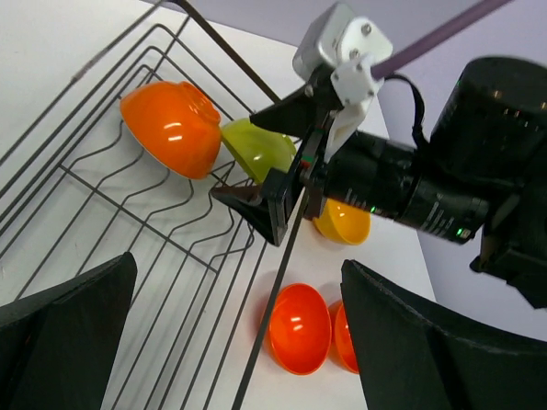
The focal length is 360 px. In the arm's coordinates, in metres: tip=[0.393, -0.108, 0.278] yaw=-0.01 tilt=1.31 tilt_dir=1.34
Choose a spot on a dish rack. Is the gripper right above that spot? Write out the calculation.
Dish rack: at (85, 198)
Spot straight below the gripper: (73, 313)
Gap right in the picture ~ -0.009 m (measured parallel to the ground, though from here the point appears right of the landing spot)
Gap up in the picture ~ 0.117 m
Picture right, in the arm's axes = (cos(yaw), sin(yaw)) = (cos(-0.01), sin(-0.01)) = (1.000, -0.010)
Picture up, in the arm's axes = (-sin(yaw), cos(yaw)) = (0.010, 1.000)
Move = gap right * picture right + gap up * picture up = -0.009 * (1.000, -0.010) + 0.117 * (0.010, 1.000) = (-0.008, 0.117) m
Target = tip + move = (0.393, -0.108) + (-0.008, 0.117) = (0.385, 0.009) m
Length of the move = sqrt((-0.008)**2 + 0.117**2) = 0.117 m
Lined up (within 0.02 m)? 0.117 >= 0.02, so no
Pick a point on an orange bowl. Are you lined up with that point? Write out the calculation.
Orange bowl: at (172, 119)
Spot straight below the gripper: (73, 313)
Gap right in the picture ~ 0.031 m
Gap up in the picture ~ 0.173 m
Picture right, in the arm's axes = (cos(yaw), sin(yaw)) = (cos(-0.01), sin(-0.01)) = (1.000, -0.010)
Picture up, in the arm's axes = (-sin(yaw), cos(yaw)) = (0.010, 1.000)
Move = gap right * picture right + gap up * picture up = 0.031 * (1.000, -0.010) + 0.173 * (0.010, 1.000) = (0.033, 0.173) m
Target = tip + move = (0.393, -0.108) + (0.033, 0.173) = (0.426, 0.065) m
Length of the move = sqrt(0.033**2 + 0.173**2) = 0.176 m
Lined up (within 0.02 m)? 0.176 >= 0.02, so no
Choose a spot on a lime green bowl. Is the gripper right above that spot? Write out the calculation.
Lime green bowl: at (259, 149)
Spot straight below the gripper: (73, 313)
Gap right in the picture ~ 0.130 m
Gap up in the picture ~ 0.175 m
Picture right, in the arm's axes = (cos(yaw), sin(yaw)) = (cos(-0.01), sin(-0.01)) = (1.000, -0.010)
Picture up, in the arm's axes = (-sin(yaw), cos(yaw)) = (0.010, 1.000)
Move = gap right * picture right + gap up * picture up = 0.130 * (1.000, -0.010) + 0.175 * (0.010, 1.000) = (0.132, 0.174) m
Target = tip + move = (0.393, -0.108) + (0.132, 0.174) = (0.525, 0.066) m
Length of the move = sqrt(0.132**2 + 0.174**2) = 0.218 m
Lined up (within 0.02 m)? 0.218 >= 0.02, so no
